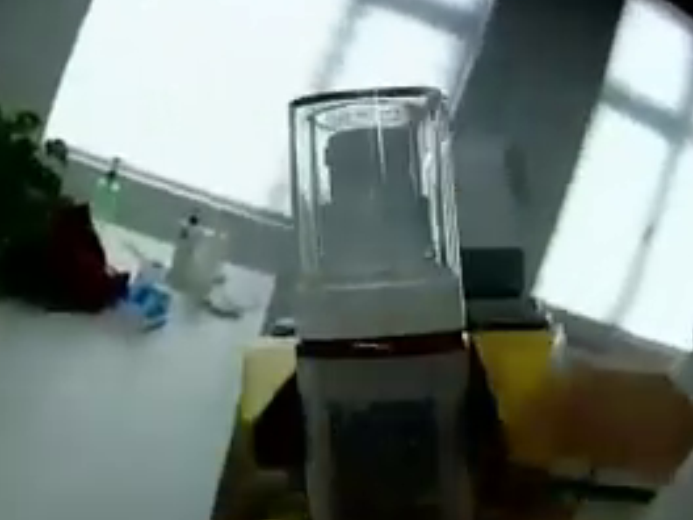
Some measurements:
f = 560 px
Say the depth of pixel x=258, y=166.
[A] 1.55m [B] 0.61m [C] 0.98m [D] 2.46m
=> D
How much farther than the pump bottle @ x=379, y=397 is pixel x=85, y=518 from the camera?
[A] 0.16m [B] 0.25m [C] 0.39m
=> C
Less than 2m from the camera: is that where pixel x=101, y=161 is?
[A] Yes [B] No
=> B
